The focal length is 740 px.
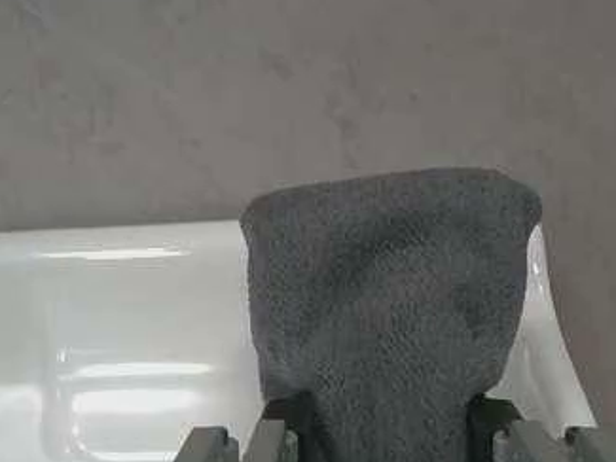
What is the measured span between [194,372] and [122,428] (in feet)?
0.123

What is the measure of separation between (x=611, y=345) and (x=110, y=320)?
0.250 m

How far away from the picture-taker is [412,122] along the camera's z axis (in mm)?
317

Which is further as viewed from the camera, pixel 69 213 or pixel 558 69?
pixel 69 213

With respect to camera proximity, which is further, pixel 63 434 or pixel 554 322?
pixel 63 434

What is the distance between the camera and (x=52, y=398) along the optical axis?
0.330 metres

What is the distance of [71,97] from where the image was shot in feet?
1.028

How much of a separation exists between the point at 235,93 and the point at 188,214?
0.062 m

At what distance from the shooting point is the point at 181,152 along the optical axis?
12.78 inches

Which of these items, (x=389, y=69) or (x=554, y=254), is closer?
(x=389, y=69)

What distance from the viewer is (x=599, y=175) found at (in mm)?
329

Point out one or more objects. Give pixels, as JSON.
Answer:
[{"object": "towel", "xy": [391, 284]}]

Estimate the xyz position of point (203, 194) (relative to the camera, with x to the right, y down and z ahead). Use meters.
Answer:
(-0.046, -0.016, 0.334)

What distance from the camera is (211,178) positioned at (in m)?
0.330

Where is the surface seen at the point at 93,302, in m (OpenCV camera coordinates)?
(-0.093, 0.031, 0.327)

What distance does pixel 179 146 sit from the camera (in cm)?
32.4

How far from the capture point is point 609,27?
296 millimetres

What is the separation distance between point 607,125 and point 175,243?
0.195 meters
